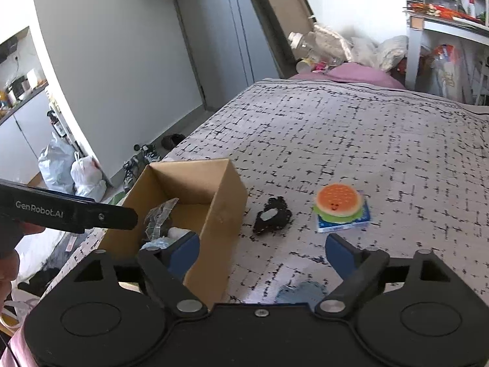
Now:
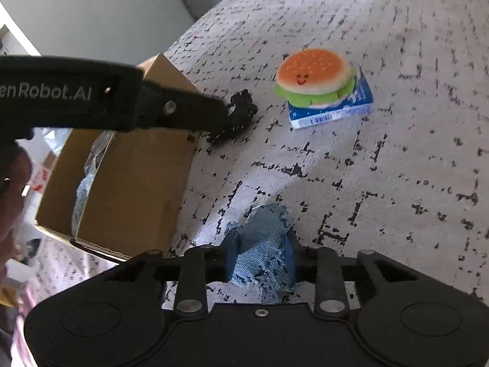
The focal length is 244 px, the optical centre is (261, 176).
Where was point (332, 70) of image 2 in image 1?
[352, 203]
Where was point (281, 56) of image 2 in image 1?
[305, 172]
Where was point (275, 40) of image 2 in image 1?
[298, 153]
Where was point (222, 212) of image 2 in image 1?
[268, 282]
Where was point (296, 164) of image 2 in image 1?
[320, 256]
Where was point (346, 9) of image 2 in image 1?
[352, 132]
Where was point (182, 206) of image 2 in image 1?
[230, 275]
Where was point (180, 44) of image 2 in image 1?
[210, 130]
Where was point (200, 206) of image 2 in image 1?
[248, 278]
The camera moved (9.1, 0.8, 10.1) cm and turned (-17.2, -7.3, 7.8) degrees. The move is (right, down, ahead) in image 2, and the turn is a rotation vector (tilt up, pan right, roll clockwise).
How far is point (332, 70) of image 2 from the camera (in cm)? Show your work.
In image 1: (352, 203)
Lens distortion: too large to triangulate
Estimated depth: about 15.7 cm
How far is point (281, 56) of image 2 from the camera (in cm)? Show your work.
In image 1: (305, 172)
Lens distortion: too large to triangulate
Estimated depth: about 28.1 cm
